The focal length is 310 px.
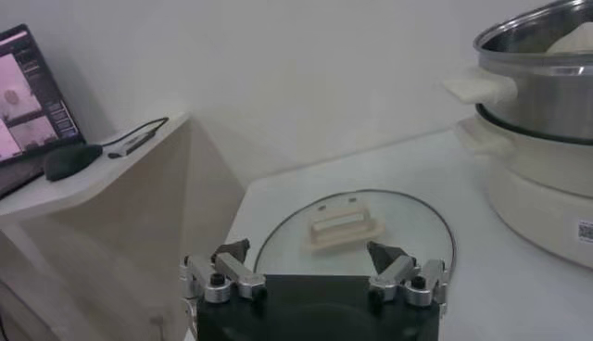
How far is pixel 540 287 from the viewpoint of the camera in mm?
306

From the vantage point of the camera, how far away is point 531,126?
10.89 inches

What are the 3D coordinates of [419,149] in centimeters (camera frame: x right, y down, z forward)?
(24.3, -4.4, 60.9)

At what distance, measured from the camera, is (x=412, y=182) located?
0.53 metres

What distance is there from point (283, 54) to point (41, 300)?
0.98 meters

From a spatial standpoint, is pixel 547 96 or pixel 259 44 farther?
pixel 259 44

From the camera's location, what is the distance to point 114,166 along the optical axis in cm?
45.2

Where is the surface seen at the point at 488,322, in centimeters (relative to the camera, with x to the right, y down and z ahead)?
(18.7, 14.7, 29.5)

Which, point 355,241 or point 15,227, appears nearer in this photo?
point 355,241

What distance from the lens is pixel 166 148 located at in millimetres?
729

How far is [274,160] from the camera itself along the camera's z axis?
0.72 metres

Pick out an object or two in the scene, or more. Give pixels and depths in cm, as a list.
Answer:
- cover (355,243): 44.1 cm

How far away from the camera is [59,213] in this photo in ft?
2.80

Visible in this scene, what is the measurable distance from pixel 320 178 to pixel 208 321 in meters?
0.52

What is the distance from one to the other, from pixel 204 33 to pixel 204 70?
72 millimetres

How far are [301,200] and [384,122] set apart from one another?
0.25 m

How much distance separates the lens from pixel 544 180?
0.29m

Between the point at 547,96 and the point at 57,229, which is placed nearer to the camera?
the point at 547,96
